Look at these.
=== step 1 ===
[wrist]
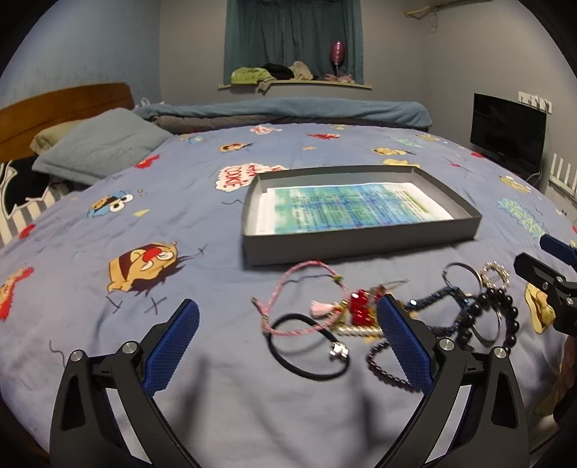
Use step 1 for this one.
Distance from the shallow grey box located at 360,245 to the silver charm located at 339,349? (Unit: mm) 105
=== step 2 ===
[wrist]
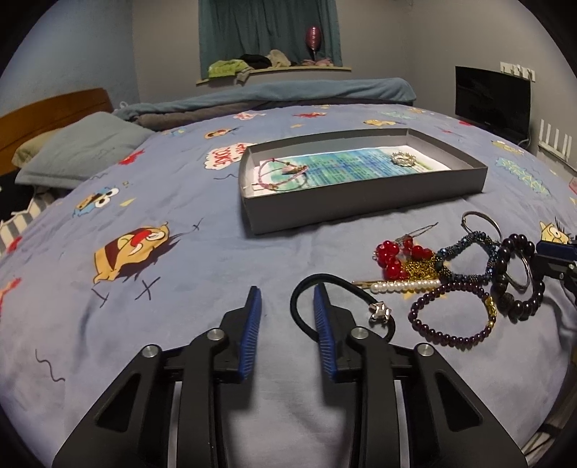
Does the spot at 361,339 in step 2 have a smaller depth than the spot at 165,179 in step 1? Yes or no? yes
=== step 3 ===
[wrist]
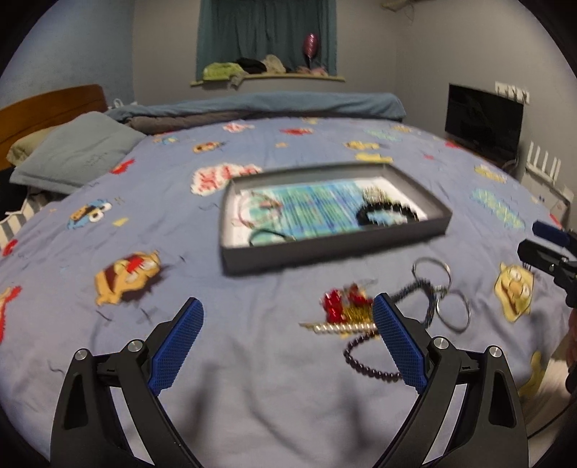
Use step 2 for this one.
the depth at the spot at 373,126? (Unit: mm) 506
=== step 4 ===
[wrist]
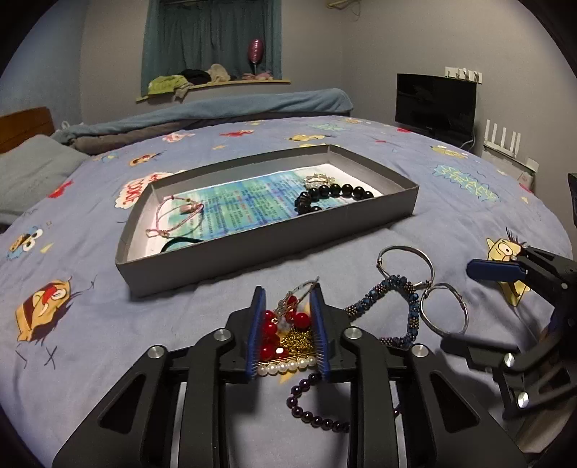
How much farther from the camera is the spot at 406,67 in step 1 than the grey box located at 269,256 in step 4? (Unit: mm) 1512
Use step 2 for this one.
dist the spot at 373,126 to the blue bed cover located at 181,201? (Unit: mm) 506
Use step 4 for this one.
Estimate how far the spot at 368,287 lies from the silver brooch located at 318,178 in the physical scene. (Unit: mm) 202
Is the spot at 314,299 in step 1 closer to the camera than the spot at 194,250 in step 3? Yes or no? yes
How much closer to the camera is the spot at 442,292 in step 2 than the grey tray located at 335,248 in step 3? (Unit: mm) 105
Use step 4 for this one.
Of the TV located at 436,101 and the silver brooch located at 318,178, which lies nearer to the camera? silver brooch
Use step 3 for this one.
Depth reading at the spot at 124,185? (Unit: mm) 413
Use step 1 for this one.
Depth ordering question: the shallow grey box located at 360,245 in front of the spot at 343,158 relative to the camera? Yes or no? yes
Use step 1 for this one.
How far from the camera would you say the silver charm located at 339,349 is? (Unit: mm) 137
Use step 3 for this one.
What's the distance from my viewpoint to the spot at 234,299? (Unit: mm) 190
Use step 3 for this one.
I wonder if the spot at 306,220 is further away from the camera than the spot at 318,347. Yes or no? yes
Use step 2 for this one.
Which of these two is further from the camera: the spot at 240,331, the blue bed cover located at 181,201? blue bed cover located at 181,201
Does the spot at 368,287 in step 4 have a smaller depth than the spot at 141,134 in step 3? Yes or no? yes
